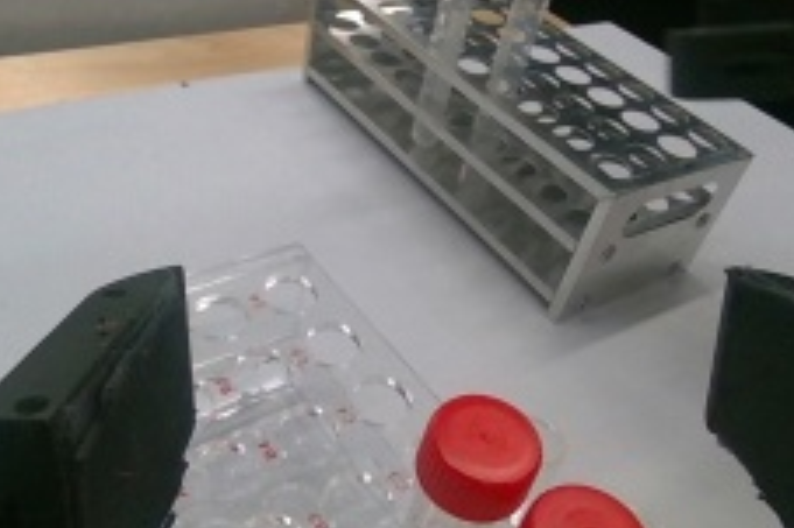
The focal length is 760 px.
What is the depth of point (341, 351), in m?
0.22
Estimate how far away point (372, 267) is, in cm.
36.1
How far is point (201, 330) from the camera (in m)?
0.22
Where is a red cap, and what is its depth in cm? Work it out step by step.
Location: (480, 445)
Edge pixels: (451, 511), (504, 404)
Apparent size = sqrt((504 - 451)^2 + (511 - 404)^2) = 119 px
True size ≈ 2.1 cm
Depth = focal length * true size / apparent size = 760 * 2.1 / 119 = 13.4 cm
